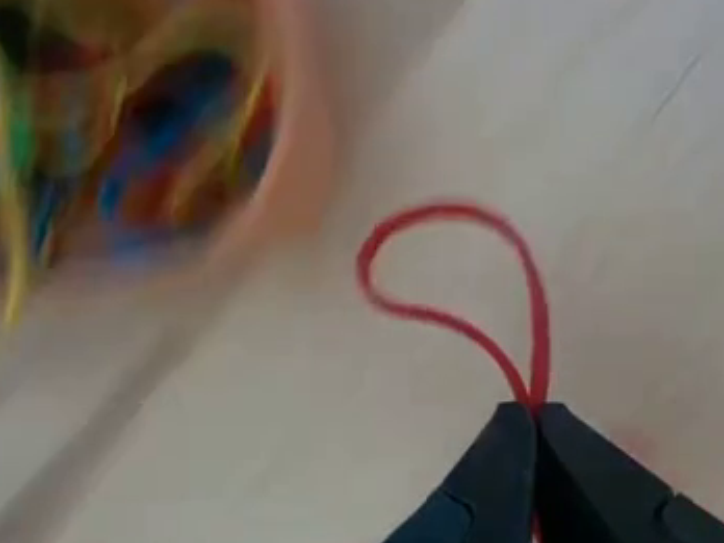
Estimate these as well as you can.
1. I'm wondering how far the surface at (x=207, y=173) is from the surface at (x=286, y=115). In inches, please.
1.3
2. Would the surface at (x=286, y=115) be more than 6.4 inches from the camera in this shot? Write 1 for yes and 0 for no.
1
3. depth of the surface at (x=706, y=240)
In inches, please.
8.2
